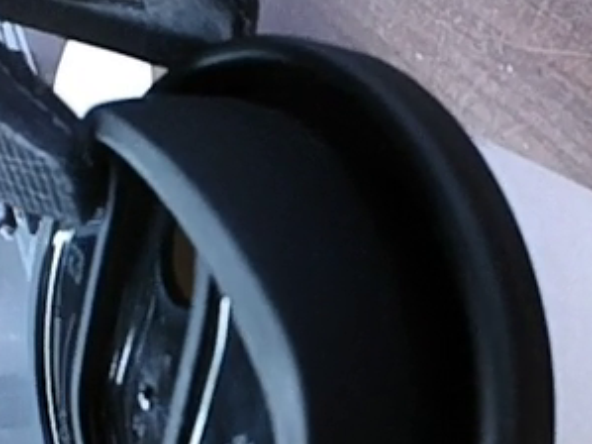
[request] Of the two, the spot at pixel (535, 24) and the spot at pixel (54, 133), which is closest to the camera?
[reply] spot at pixel (54, 133)
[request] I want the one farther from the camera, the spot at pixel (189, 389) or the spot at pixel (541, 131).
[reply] spot at pixel (541, 131)
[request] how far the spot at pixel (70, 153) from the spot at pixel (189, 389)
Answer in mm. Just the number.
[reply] 29
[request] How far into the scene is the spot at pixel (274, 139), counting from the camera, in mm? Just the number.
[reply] 65
